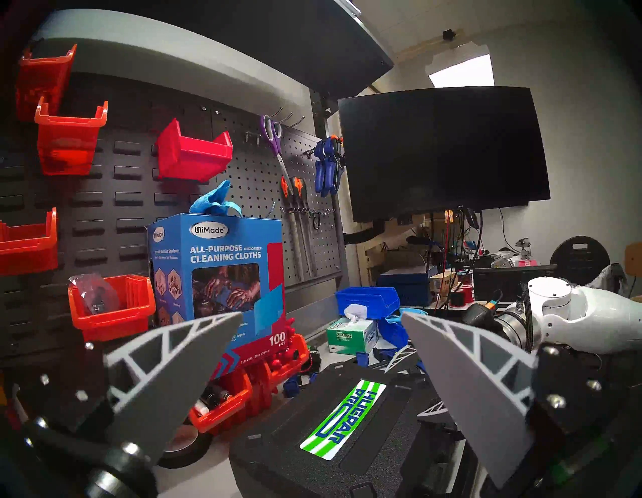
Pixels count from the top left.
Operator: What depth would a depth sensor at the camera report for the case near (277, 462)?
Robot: about 22.3 centimetres
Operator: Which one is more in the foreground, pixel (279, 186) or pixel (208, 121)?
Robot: pixel (208, 121)
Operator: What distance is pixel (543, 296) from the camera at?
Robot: about 32.7 centimetres
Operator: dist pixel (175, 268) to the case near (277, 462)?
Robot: about 26.6 centimetres
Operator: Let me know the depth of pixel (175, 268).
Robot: about 31.7 centimetres
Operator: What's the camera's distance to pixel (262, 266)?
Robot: about 40.5 centimetres
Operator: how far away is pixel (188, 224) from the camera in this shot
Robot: about 30.9 centimetres
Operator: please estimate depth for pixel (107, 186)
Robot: about 38.1 centimetres
